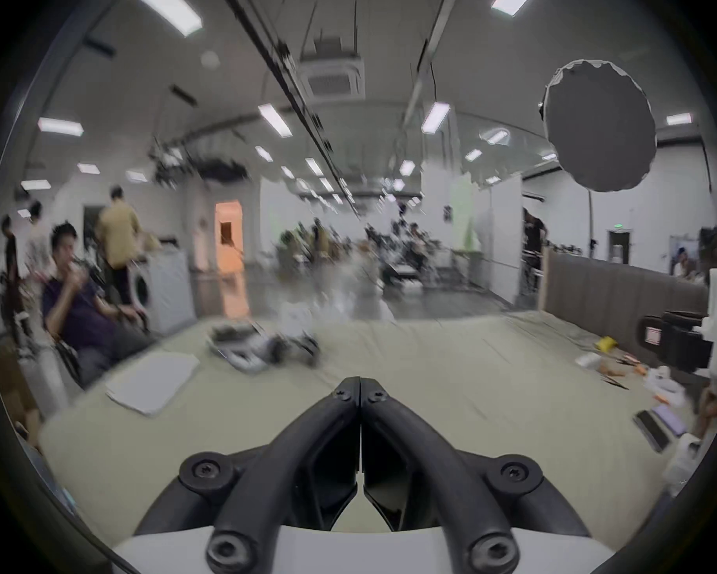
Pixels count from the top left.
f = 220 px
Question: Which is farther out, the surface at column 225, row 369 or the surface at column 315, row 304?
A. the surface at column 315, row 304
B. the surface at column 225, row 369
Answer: A. the surface at column 315, row 304

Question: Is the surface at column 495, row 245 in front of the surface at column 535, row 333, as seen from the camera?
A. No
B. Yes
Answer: A. No

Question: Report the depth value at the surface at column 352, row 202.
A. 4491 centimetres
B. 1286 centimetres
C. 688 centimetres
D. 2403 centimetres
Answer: C. 688 centimetres

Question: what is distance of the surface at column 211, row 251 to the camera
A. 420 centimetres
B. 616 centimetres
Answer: B. 616 centimetres

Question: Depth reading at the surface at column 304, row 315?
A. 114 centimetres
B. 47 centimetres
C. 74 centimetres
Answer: C. 74 centimetres

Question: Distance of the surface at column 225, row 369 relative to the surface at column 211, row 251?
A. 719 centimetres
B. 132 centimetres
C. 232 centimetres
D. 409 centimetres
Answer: A. 719 centimetres

